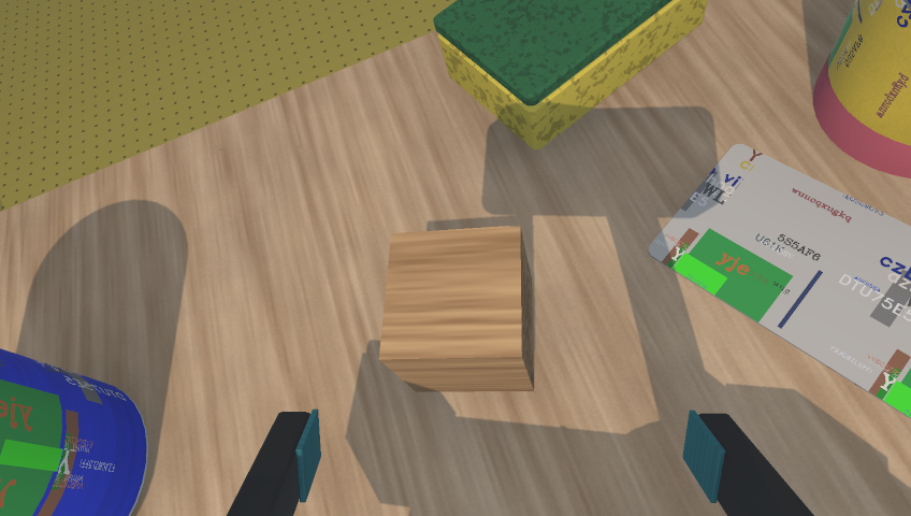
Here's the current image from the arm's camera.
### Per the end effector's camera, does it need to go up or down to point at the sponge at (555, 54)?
Up

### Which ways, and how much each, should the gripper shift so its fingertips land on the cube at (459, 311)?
Left by 10 mm, up by 22 mm, forward by 24 mm

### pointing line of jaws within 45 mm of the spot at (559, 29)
Nope

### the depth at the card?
Approx. 179 mm

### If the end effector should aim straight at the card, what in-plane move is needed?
Right by 96 mm, up by 26 mm

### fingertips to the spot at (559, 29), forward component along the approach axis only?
Approx. 94 mm

